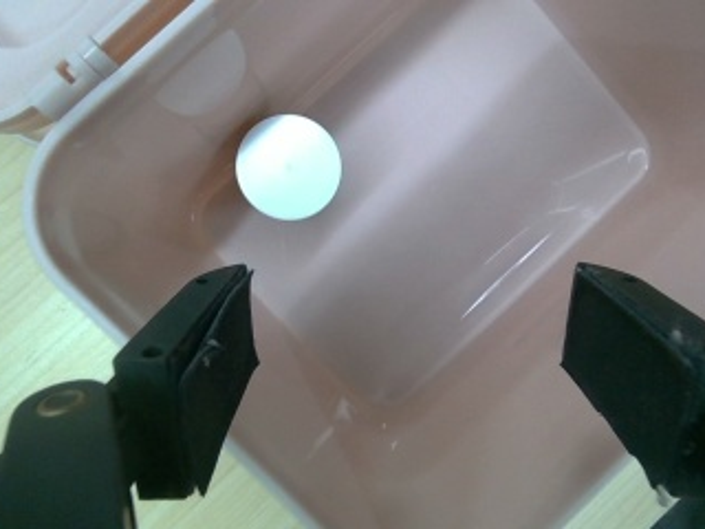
the white-capped bottle at (289, 168) distance from viewpoint: 18 centimetres
depth at the surface at (210, 230): 23 centimetres
the surface at (380, 417) range from camera: 25 centimetres
greater camera distance (the surface at (150, 439), the surface at (651, 212)): the surface at (651, 212)
camera-to-surface at (245, 109) distance: 22 centimetres
viewer distance to the surface at (353, 236): 24 centimetres
the surface at (47, 56) camera distance: 13 centimetres
